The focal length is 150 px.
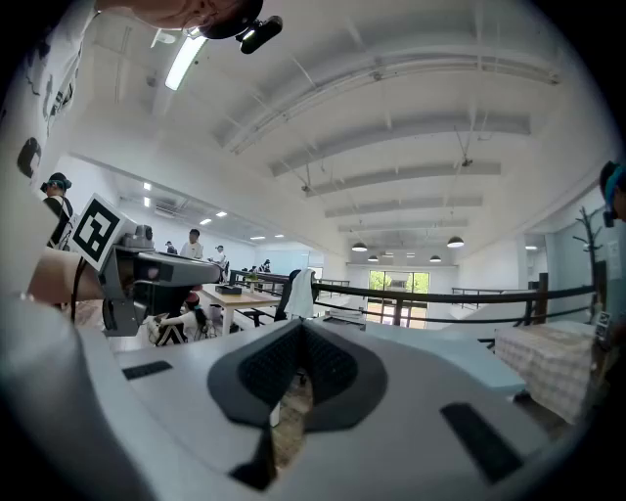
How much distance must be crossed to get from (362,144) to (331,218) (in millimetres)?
4071

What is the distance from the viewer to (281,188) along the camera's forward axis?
4169 millimetres

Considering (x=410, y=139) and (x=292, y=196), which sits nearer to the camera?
(x=410, y=139)

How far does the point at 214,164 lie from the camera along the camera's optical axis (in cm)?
255.3

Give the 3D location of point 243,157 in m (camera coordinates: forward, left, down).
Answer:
(3.034, 1.621, -2.214)

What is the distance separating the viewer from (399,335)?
0.852m

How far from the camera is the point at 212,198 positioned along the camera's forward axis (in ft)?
8.487

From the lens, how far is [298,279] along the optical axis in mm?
1576

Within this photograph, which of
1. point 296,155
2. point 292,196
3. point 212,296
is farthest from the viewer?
point 292,196

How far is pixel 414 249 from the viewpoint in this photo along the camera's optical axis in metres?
6.566

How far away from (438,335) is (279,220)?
158.40 inches

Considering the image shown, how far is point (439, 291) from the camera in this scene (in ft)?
18.494

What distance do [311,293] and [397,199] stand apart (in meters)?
4.757

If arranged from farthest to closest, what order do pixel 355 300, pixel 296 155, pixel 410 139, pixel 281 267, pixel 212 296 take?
pixel 355 300
pixel 281 267
pixel 296 155
pixel 410 139
pixel 212 296

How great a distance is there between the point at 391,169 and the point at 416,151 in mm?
828

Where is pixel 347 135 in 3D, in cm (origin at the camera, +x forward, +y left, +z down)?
(251.7, -74.9, -230.4)

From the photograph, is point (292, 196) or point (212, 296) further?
point (292, 196)

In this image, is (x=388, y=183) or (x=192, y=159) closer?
(x=192, y=159)

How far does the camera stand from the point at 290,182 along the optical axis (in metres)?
4.285

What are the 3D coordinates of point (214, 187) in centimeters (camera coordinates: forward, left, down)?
(260.3, 197.3, -127.3)

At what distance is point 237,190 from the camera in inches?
119.67

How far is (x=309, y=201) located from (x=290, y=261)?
2.929 meters

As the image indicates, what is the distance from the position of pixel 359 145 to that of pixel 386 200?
2808 mm
